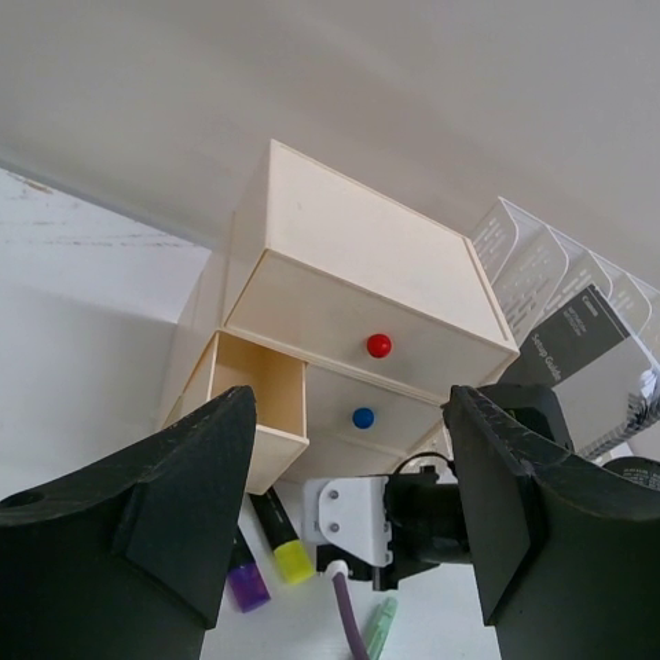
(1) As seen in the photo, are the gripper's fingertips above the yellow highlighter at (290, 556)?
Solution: yes
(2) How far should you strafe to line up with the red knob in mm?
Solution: right: 15
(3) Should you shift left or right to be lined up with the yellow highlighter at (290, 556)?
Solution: left
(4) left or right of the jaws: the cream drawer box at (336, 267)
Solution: left
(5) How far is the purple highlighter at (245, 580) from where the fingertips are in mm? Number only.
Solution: 340
